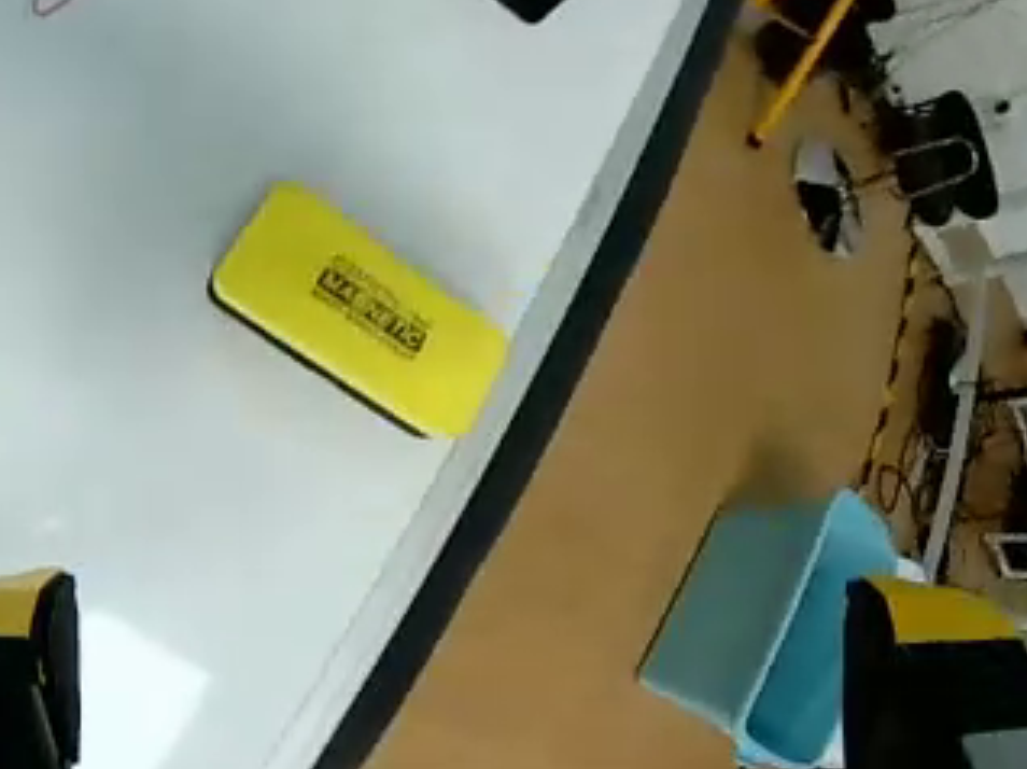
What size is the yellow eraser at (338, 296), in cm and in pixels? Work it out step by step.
True span ≈ 11.0 cm
Edges: (241, 231), (487, 397)
Span in pixels = √((487 − 241)² + (397 − 231)²) = 297 px
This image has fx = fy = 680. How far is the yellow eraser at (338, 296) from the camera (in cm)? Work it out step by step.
Distance from the camera = focal length × true span / span in pixels = 680 × 11.0 / 297 = 25.2 cm
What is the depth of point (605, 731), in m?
1.163
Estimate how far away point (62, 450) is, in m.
0.206
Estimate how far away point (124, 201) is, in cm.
23.2
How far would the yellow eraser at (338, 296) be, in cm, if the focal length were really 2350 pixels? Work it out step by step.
Distance from the camera = focal length × true span / span in pixels = 2350 × 11.0 / 297 = 87.0 cm
